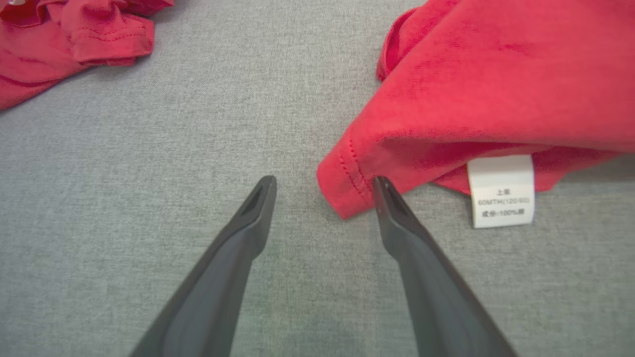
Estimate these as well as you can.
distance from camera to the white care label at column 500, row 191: 10.4 centimetres
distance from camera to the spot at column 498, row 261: 10.4 centimetres
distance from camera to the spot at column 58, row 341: 10.7 centimetres
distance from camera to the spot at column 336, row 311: 10.3 centimetres
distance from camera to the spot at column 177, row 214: 12.1 centimetres
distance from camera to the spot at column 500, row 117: 8.4 centimetres
